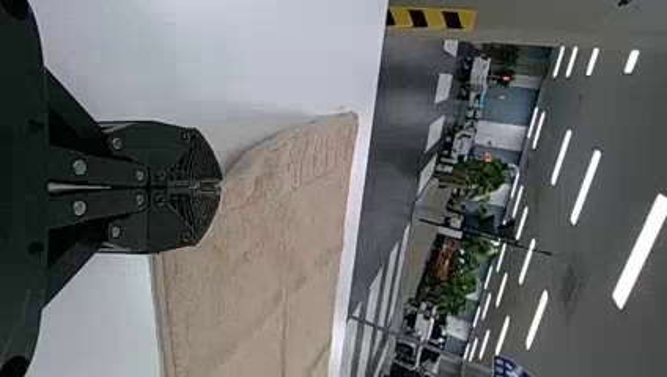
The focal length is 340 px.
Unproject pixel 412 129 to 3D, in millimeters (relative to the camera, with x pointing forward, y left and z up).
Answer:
(5202, -1208, 878)

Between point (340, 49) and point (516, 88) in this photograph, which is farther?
point (516, 88)

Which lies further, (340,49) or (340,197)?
(340,197)

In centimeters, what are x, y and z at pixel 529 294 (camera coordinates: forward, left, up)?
(743.1, -430.1, -237.0)

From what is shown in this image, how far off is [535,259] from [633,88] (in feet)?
14.115

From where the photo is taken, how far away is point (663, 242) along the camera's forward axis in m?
3.098

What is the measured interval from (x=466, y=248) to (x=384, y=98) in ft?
36.356

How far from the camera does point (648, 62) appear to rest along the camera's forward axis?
4.389 metres

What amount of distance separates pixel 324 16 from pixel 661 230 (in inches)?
165.20

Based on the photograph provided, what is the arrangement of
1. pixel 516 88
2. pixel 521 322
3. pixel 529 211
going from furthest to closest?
pixel 516 88
pixel 529 211
pixel 521 322

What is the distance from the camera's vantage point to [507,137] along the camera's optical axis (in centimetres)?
1391.7

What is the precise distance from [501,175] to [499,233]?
11.192ft

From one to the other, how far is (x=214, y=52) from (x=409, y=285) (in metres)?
9.259

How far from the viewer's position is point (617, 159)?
4.575m

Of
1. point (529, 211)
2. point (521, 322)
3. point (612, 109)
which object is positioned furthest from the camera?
point (529, 211)

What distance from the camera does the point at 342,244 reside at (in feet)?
1.843

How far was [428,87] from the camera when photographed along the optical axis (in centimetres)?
557.0

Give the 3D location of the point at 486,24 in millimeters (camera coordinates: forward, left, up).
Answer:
(1788, -810, 863)

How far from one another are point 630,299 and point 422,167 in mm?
3857

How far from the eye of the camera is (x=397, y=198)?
5.171 meters

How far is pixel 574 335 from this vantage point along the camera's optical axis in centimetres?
451.4

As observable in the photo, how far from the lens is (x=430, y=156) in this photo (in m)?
7.428

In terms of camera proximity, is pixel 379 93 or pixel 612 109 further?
pixel 612 109
